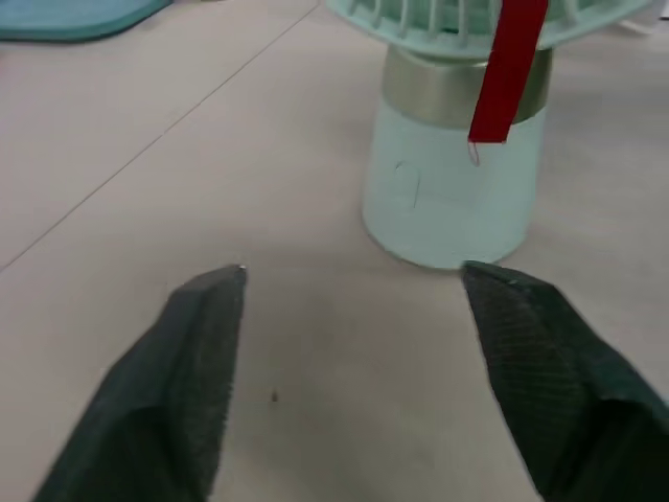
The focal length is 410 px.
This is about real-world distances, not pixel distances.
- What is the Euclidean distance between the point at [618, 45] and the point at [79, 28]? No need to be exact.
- It comes to 18 in.
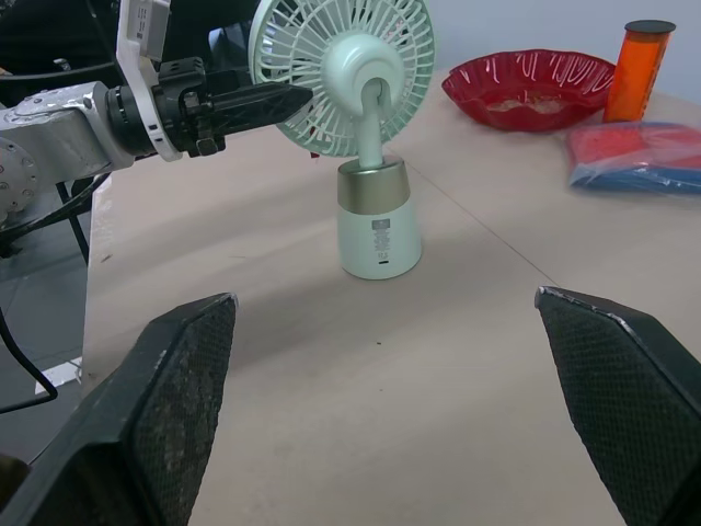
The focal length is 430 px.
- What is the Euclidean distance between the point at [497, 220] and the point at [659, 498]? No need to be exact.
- It comes to 15 in.
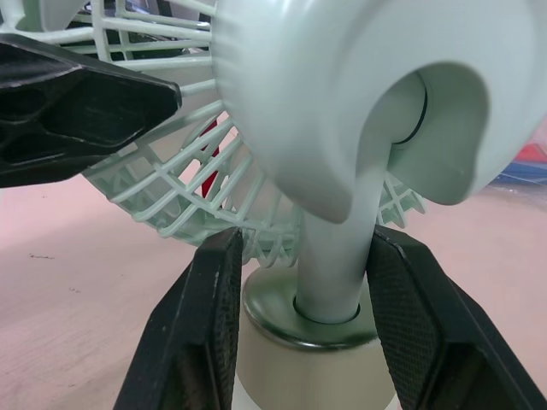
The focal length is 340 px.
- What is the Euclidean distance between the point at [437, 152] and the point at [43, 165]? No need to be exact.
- It comes to 3 in.
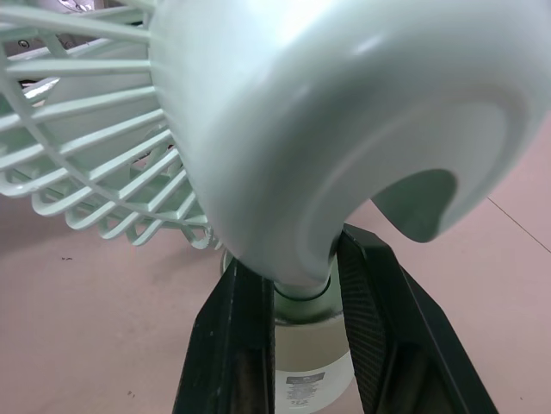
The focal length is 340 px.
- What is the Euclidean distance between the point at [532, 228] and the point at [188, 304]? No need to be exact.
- It comes to 9 in.
